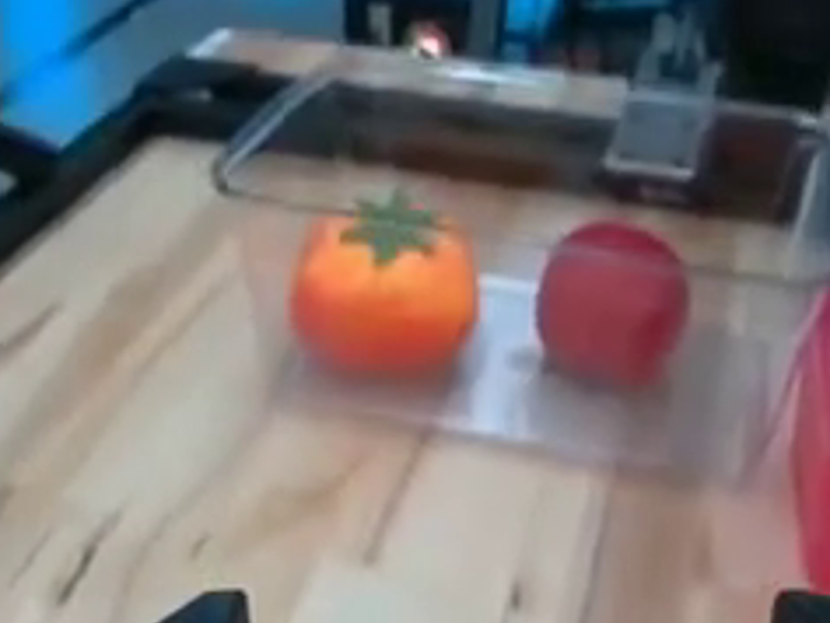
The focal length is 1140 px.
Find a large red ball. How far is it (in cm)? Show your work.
Pixel: (618, 288)
Edge pixels: (540, 285), (686, 321)
Span in pixels = √((686 - 540)² + (321 - 285)²) = 150 px
Real span ≈ 5.3 cm
Depth = focal length × real span / span in pixels = 1140 × 5.3 / 150 = 40.3 cm
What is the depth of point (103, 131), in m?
0.66
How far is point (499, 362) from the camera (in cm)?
44.0
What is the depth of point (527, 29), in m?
2.39
